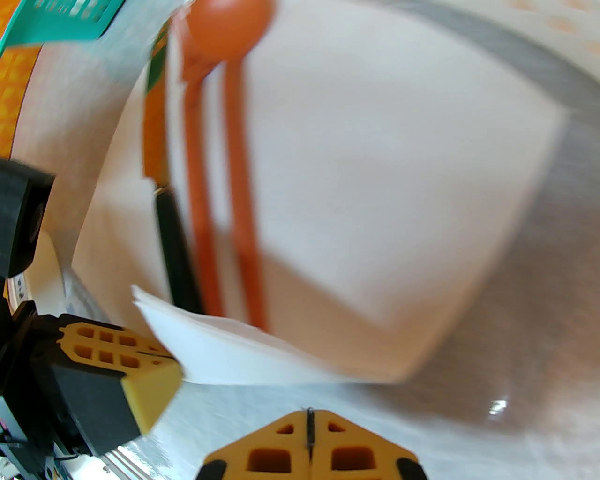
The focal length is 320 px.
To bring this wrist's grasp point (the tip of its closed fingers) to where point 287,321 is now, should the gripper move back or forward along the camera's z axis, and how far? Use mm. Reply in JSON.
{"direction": "forward", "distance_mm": 25}

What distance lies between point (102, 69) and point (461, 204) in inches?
9.80

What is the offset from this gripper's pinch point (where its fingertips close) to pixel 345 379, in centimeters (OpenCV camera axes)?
(1.3, -0.5, 1.7)

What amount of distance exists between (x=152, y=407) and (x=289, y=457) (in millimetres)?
85

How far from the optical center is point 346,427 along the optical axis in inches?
2.98

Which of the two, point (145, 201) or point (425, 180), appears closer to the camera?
point (425, 180)

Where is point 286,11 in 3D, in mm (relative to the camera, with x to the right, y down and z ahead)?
(-8, -105, 101)

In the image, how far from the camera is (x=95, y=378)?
0.315ft

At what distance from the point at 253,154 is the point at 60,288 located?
8.67 inches

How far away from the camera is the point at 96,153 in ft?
0.542

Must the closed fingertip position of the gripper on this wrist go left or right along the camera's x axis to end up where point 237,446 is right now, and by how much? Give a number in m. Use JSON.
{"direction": "left", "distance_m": 0.019}

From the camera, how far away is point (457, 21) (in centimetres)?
7.6

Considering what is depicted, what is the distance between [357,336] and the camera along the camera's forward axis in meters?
0.105

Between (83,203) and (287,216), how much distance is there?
16.6 centimetres

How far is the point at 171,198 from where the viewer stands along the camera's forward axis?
131 millimetres

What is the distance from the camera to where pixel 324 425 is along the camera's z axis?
7.7 cm

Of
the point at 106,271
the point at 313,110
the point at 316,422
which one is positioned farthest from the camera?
the point at 106,271

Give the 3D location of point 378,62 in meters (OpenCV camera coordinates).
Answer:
(0.026, -0.067, 0.090)

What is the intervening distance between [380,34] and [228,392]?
0.534ft

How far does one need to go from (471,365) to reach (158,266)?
141mm

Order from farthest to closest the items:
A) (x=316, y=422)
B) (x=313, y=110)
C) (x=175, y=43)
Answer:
(x=175, y=43) → (x=313, y=110) → (x=316, y=422)

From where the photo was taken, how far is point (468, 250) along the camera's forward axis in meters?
0.087

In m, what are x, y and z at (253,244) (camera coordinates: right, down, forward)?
(-0.019, -0.005, 0.117)

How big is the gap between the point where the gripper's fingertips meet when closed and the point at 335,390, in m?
0.023

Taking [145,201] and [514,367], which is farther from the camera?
[145,201]

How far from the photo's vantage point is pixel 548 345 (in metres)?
0.077

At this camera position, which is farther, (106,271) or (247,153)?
(106,271)
